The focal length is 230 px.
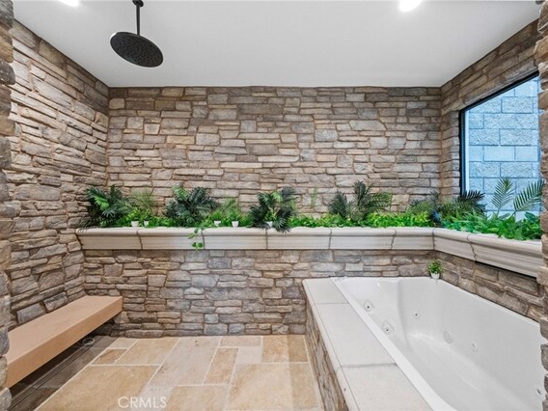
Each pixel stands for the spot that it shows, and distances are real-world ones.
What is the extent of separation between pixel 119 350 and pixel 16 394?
2.06 feet

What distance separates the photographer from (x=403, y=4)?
1.58 m

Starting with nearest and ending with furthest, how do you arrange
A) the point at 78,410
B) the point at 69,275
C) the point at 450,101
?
the point at 78,410
the point at 69,275
the point at 450,101

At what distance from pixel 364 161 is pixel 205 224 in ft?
6.36

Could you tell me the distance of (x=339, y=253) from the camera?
2.33 metres

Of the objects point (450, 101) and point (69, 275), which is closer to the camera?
point (69, 275)

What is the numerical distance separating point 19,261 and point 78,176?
2.93ft

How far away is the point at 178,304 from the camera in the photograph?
231 cm

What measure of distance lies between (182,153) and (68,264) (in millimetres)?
1532

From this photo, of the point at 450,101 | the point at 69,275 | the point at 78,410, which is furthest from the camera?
the point at 450,101

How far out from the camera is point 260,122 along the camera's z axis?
106 inches

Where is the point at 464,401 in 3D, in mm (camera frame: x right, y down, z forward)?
(1277, 1316, 1559)

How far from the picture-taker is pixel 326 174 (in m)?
2.71

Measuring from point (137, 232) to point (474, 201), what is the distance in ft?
11.0

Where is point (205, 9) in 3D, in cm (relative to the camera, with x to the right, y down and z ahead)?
(-48, -139, 163)

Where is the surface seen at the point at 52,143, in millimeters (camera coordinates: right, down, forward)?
(-1932, -543, 1994)

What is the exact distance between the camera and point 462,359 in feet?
6.03

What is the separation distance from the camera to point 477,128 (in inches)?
97.3

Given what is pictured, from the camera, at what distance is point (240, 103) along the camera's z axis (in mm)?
2682

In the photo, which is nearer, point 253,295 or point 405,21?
point 405,21

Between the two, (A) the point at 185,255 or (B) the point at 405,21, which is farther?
(A) the point at 185,255

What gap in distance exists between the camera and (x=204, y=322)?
90.6 inches

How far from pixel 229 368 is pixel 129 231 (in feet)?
5.00
